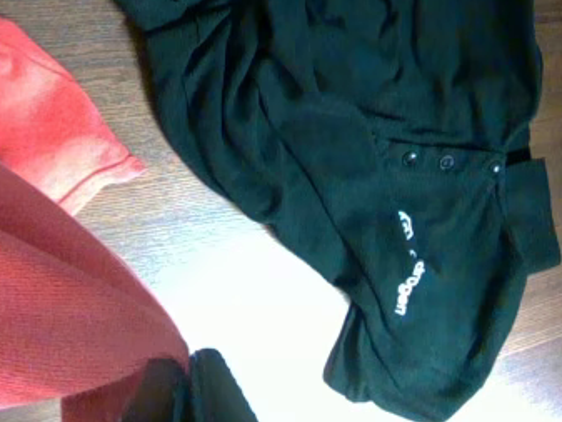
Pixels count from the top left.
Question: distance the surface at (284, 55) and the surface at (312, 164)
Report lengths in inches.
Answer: About 3.5in apart.

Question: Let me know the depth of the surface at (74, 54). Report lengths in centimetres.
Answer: Its depth is about 34.3cm.

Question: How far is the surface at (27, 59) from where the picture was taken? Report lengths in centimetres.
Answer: The depth is 28.9cm.

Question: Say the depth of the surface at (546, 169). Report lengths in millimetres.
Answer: 530mm or so.

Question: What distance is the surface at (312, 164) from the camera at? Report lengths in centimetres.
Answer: It's roughly 41.9cm from the lens.

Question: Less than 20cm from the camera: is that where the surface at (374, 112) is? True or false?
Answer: false

